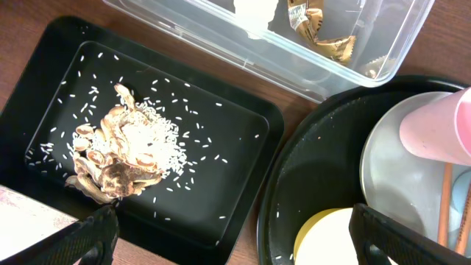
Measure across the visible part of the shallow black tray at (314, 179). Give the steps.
Actual size: about 26.6 cm
Edges: (258, 249), (407, 76)
Size in pixels = sqrt((407 - 258)^2 + (249 - 76)^2) = 228 px
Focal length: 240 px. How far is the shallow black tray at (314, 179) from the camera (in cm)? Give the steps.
Depth = focal length * actual size / size in pixels = 240 * 26.6 / 228 = 28.0 cm
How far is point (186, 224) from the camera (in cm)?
27.8
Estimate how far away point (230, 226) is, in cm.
27.6
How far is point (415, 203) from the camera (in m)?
0.283
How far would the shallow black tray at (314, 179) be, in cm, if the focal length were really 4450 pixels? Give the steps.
Depth = focal length * actual size / size in pixels = 4450 * 26.6 / 228 = 519.2 cm
